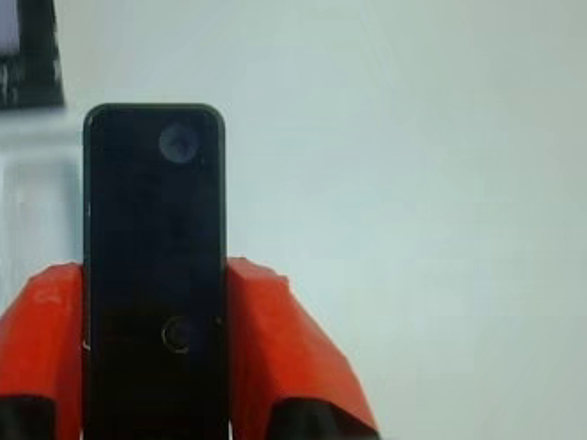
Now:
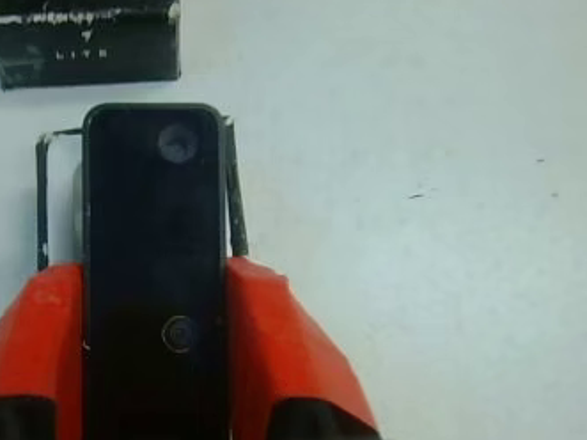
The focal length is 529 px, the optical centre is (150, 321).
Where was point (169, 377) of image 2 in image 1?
moved
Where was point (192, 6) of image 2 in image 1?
[73, 57]
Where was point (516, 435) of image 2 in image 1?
hidden
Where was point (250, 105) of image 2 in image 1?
hidden
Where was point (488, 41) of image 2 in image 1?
[261, 74]
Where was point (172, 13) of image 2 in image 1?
[58, 64]
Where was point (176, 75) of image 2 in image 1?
[65, 102]
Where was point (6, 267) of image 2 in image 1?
out of view
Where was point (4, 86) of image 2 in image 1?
out of view
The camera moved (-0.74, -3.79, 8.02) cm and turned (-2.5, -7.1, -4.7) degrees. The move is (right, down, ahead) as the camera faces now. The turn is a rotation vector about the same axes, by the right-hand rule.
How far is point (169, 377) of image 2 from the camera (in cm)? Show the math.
Match in image 1: it moved, so can't triangulate
Depth: about 11.0 cm
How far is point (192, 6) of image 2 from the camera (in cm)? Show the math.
Match in image 1: (73, 57)
Lens distortion: small
With the camera's turn undone = (73, 57) rotated by (2.5, 7.1, 4.7) degrees = (161, 27)
Shift in x = 161 - 192 = -31 px
Pixels from centre = 161 - 150 = 11 px
Depth = (focal length * move right - pixels from centre * move ahead) / shift = (529 * (-0.74) - 11 * 8.02) / (-31) = (-391.46 - 88.22) / (-31) = -479.68 / (-31) = 15.5 cm
